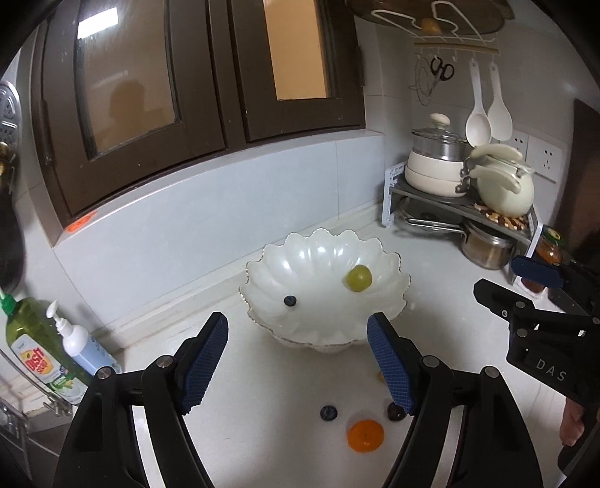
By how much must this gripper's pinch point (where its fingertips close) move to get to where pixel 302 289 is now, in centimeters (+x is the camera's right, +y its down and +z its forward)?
(1.0, 3.2, 31.2)

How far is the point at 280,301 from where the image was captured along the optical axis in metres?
0.42

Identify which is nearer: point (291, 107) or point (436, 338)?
point (436, 338)

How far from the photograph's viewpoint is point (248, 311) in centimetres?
32.7

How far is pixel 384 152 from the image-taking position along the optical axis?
1.846 ft

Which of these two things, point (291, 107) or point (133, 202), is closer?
point (133, 202)

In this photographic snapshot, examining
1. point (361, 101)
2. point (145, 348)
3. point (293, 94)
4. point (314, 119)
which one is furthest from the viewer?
point (361, 101)

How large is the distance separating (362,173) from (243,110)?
1.067 ft

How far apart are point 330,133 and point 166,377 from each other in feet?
1.87

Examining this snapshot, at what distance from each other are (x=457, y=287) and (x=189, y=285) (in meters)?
0.54

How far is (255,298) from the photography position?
38.3 centimetres

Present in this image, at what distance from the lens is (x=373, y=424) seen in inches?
8.07

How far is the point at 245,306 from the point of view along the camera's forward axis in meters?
0.43

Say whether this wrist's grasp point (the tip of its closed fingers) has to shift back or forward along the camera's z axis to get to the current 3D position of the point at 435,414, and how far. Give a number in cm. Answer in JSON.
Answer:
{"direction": "back", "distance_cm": 8.5}

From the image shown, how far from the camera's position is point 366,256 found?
1.473 ft

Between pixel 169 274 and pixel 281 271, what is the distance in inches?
8.65

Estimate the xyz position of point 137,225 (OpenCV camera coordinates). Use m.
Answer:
(-0.255, -0.048, 0.303)

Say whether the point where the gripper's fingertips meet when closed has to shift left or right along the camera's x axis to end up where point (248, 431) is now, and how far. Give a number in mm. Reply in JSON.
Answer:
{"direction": "left", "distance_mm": 66}

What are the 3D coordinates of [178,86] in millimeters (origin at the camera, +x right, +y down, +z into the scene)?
(-210, -297, 285)

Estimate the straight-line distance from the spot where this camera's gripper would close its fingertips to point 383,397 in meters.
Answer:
0.24

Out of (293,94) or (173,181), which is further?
(293,94)

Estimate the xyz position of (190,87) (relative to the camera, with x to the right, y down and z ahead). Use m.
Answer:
(-0.191, -0.298, 0.299)

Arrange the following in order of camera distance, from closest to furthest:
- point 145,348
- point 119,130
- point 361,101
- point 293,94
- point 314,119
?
point 119,130, point 145,348, point 293,94, point 314,119, point 361,101

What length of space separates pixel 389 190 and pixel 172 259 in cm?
50.6

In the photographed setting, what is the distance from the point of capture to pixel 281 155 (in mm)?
401

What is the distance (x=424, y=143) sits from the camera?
16.48 inches

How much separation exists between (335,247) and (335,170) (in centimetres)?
17.4
